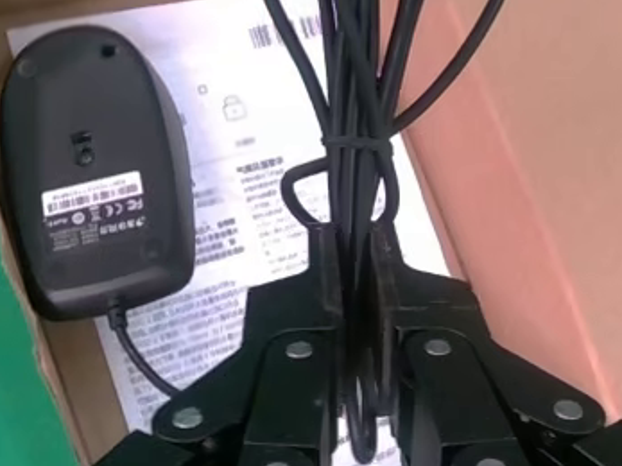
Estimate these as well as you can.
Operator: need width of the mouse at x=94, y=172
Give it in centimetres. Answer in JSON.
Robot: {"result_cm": 6.3}
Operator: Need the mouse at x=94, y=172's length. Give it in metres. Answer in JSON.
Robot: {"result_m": 0.102}
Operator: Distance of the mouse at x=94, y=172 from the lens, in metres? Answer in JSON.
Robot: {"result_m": 0.262}
